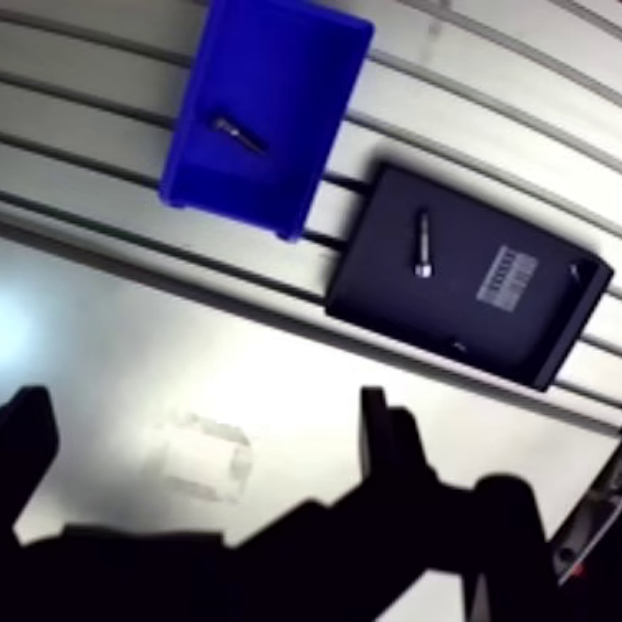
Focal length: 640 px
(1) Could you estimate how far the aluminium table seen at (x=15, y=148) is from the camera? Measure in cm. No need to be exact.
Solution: 47 centimetres
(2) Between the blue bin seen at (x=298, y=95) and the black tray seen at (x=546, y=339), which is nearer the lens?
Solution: the blue bin
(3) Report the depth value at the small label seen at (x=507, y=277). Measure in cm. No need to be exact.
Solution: 51 centimetres
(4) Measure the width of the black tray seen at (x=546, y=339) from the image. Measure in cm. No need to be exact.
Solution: 13 centimetres
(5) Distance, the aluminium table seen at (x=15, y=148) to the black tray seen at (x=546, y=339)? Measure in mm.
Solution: 479 millimetres
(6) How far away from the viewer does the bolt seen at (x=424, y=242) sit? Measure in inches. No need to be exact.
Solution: 19 inches
